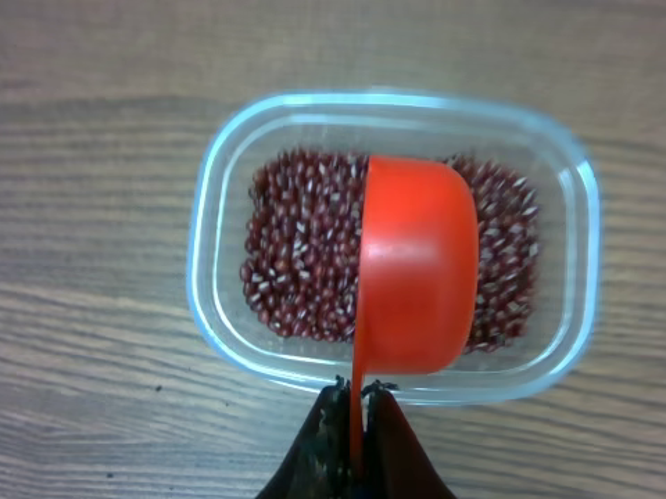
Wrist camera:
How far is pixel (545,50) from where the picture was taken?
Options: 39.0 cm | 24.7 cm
24.7 cm
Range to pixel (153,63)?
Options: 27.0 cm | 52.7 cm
27.0 cm
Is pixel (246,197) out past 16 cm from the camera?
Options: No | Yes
Yes
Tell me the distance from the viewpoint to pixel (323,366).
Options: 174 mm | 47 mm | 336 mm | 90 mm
174 mm
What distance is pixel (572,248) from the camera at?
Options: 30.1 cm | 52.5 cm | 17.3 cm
17.3 cm
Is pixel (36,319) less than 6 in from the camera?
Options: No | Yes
No
